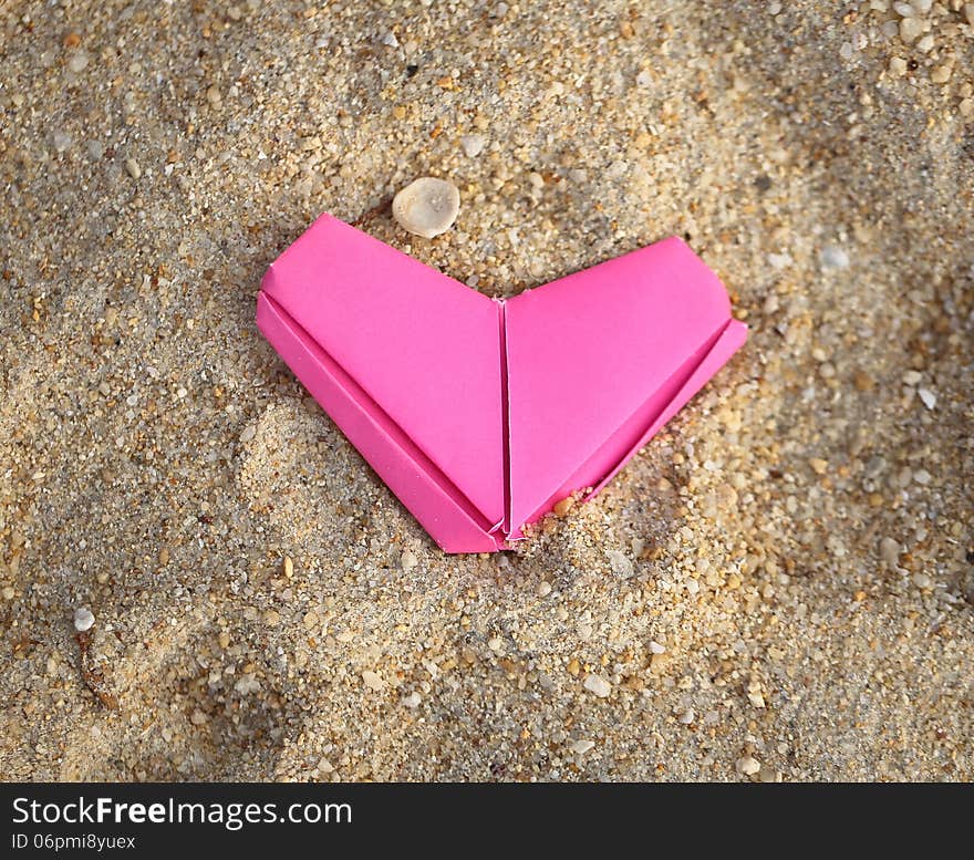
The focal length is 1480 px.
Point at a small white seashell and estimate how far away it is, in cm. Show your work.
Location: (427, 206)
Opposite edges: (393, 216), (459, 197)
Apparent size = sqrt((459 - 393)^2 + (216 - 197)^2) = 69 px
True size ≈ 1.1 cm
Distance from the camera = focal length * true size / apparent size = 1480 * 1.1 / 69 = 23.6 cm
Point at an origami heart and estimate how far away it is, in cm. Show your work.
Location: (493, 371)
Opposite edges: (280, 354), (705, 381)
Apparent size = sqrt((705 - 280)^2 + (381 - 354)^2) = 426 px
True size ≈ 6.4 cm
Distance from the camera = focal length * true size / apparent size = 1480 * 6.4 / 426 = 22.2 cm
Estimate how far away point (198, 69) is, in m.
0.23
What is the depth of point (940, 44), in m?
0.23
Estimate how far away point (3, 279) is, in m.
0.23
